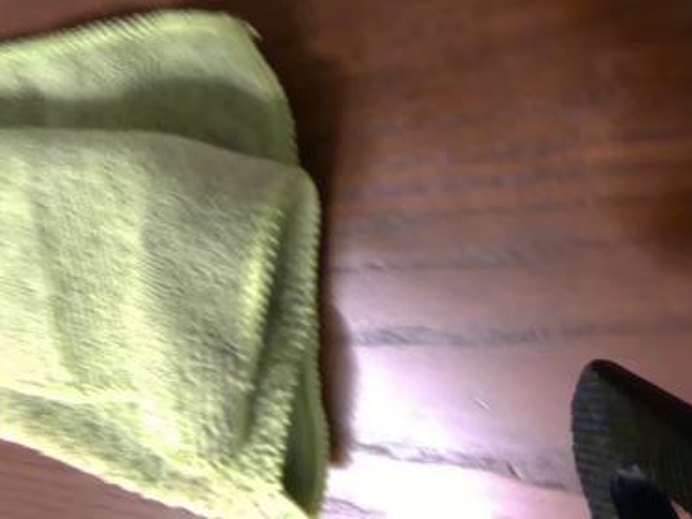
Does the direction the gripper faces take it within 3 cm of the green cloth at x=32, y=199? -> no
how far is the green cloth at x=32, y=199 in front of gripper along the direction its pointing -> approx. 7.1 cm
